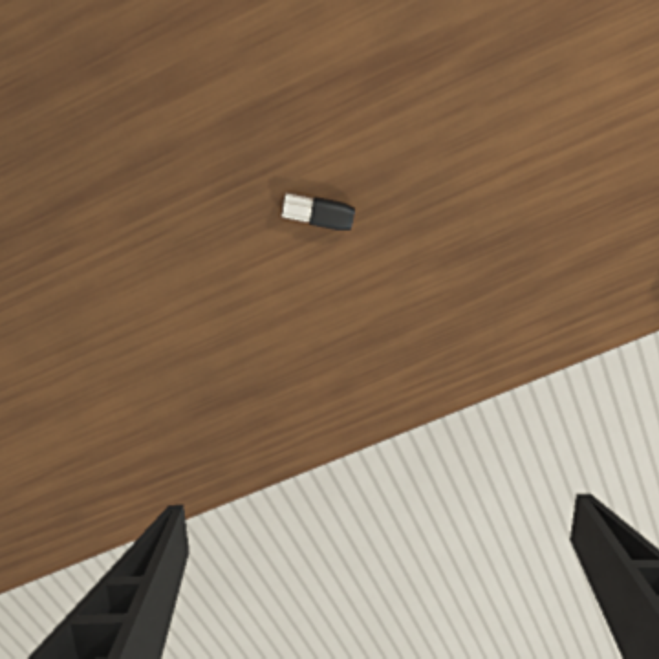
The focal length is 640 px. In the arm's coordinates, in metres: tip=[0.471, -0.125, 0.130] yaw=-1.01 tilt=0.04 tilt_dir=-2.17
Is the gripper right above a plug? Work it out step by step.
Plug: pixel (319, 211)
Going straight down, the gripper lands at: (349, 262)
Error right in the image ~ -0.016 m
Error up in the image ~ 0.033 m
Image right, in the arm's axes = (cos(yaw), sin(yaw)) = (cos(-1.01), sin(-1.01)) = (0.532, -0.847)
Image up, in the arm's axes = (-sin(yaw), cos(yaw)) = (0.847, 0.532)
Move = error right * image right + error up * image up = -0.016 * (0.532, -0.847) + 0.033 * (0.847, 0.532) = (0.019, 0.031) m
Goal = tip + move = (0.471, -0.125) + (0.019, 0.031) = (0.490, -0.094) m
Distance to move = sqrt(0.019**2 + 0.031**2) = 0.036 m
Lined up (within 0.02 m)? 0.036 >= 0.02, so no
